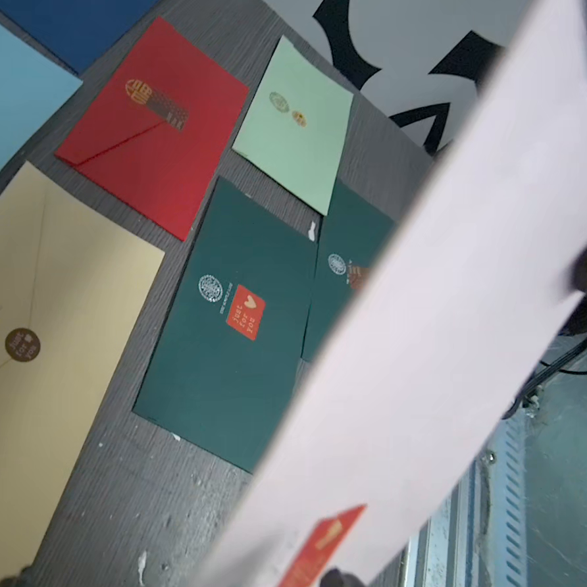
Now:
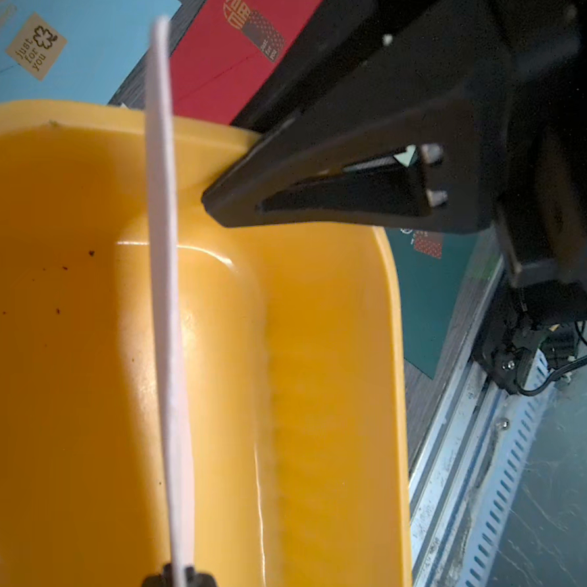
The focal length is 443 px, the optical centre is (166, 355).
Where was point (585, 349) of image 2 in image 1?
[542, 366]
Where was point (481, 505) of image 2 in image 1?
[494, 555]
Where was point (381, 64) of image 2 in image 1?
moved
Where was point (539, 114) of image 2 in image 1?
moved
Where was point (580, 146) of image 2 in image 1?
moved
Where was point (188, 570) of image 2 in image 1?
moved
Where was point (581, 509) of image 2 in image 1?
out of view
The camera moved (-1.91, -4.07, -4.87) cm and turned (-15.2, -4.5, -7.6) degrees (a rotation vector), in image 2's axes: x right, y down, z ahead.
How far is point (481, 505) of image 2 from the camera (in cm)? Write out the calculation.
Same point in image 1: (494, 555)
Lens distortion: small, but non-square pixels can throw off triangulation
Depth ≈ 41.2 cm
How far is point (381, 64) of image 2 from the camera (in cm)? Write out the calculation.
Same point in image 1: it moved, so can't triangulate
Depth ≈ 8.9 cm
